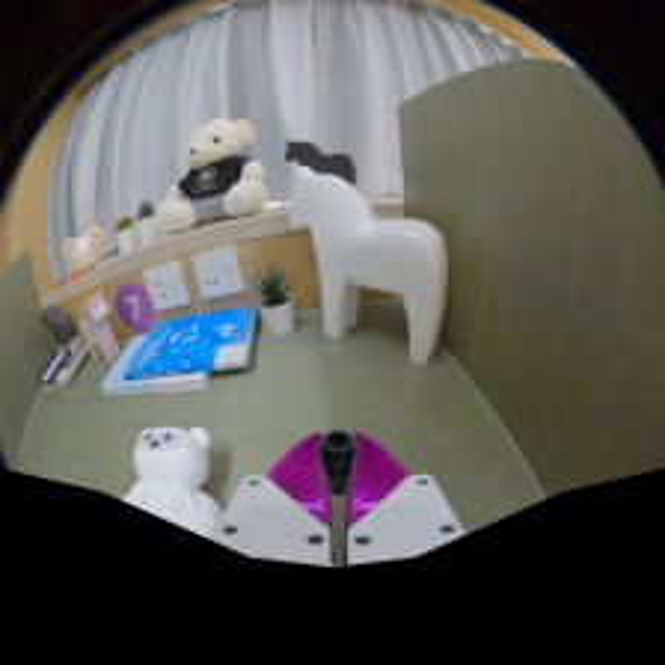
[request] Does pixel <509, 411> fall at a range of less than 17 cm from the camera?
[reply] Nope
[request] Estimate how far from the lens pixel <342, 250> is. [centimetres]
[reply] 32.3 cm
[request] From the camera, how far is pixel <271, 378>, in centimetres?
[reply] 34.4 cm
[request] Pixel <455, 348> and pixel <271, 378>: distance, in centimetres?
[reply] 25.9 cm
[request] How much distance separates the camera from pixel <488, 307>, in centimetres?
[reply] 25.1 cm
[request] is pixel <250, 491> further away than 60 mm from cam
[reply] Yep
